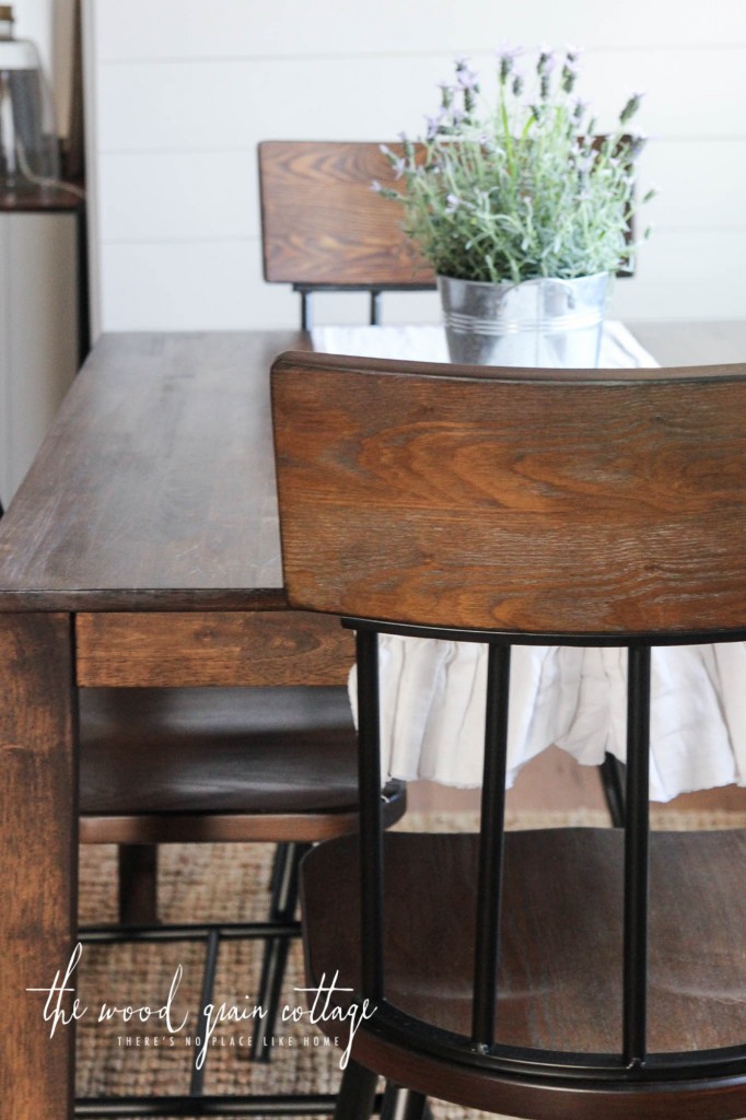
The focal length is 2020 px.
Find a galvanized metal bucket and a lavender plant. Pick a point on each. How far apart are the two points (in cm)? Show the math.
Galvanized metal bucket: at (525, 322), depth: about 194.2 cm
Lavender plant: at (519, 179), depth: about 192.5 cm
Difference in the image plane: about 13.4 cm
Depth difference = 194.2 - 192.5 = 1.7 cm
Straight-line distance = sqrt(difference in the image plane^2 + depth difference^2) = sqrt(13.4^2 + 1.7^2) = 13.5 cm
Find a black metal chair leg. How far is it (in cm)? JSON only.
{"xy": [278, 944], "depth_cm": 216.5}
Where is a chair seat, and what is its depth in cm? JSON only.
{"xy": [217, 763], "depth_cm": 184.4}
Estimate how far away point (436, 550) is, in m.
1.377
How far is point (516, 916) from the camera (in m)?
1.620
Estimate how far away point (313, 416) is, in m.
1.358
